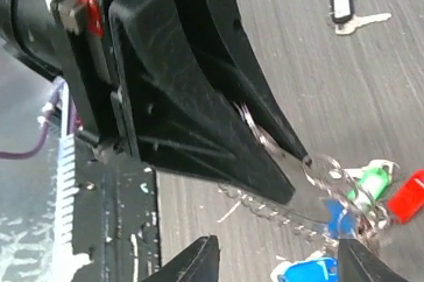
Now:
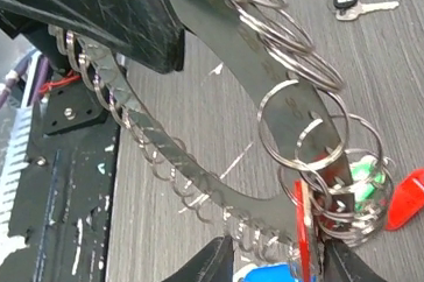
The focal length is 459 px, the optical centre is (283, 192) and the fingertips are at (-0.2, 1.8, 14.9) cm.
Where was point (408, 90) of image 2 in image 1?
[405, 97]
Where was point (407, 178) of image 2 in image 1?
[410, 179]
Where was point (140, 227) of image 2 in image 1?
[186, 237]
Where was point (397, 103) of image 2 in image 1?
[397, 109]
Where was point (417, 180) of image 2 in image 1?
[419, 179]
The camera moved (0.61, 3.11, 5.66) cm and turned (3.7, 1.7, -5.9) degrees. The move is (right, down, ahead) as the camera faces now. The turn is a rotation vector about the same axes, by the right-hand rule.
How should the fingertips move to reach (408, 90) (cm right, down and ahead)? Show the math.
Same point in image 1: (405, 97)
Lens distortion: small
Without the rotation = (405, 97) rotated by (-3.7, -1.7, 5.9) degrees = (397, 140)
Parallax in y = 140 - 90 = 50 px
Pixels from centre = 140 - 192 = -52 px
Depth = (focal length · move down - pixels from centre · move ahead) / parallax = (459 · 3.11 - (-52) · 5.66) / 50 = (1427.49 - (-294.32)) / 50 = 1721.81 / 50 = 34.4 cm
Right of the camera = (x - centre x) · depth / focal length = (408 - 283) · 34.4 / 459 = 9.4 cm
Down from the camera = (y - centre y) · depth / focal length = (90 - 192) · 34.4 / 459 = -7.6 cm
From the fingertips = (right, down, depth) - fingertips = (9.4, -7.6, 34.4) - (-0.2, 1.8, 14.9) = (9.6, -9.4, 19.5) cm
Would the fingertips close on that exact spot? no
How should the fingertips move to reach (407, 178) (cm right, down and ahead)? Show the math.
Same point in image 1: (410, 179)
Lens distortion: small
Without the rotation = (410, 179) rotated by (-3.7, -1.7, 5.9) degrees = (395, 221)
Parallax in y = 221 - 178 = 43 px
Pixels from centre = 221 - 192 = 29 px
Depth = (focal length · move down - pixels from centre · move ahead) / parallax = (459 · 3.11 - 29 · 5.66) / 43 = (1427.49 - 164.14) / 43 = 1263.35 / 43 = 29.4 cm
Right of the camera = (x - centre x) · depth / focal length = (407 - 283) · 29.4 / 459 = 7.9 cm
Down from the camera = (y - centre y) · depth / focal length = (178 - 192) · 29.4 / 459 = -0.9 cm
From the fingertips = (right, down, depth) - fingertips = (7.9, -0.9, 29.4) - (-0.2, 1.8, 14.9) = (8.1, -2.7, 14.5) cm
Would the fingertips close on that exact spot? no
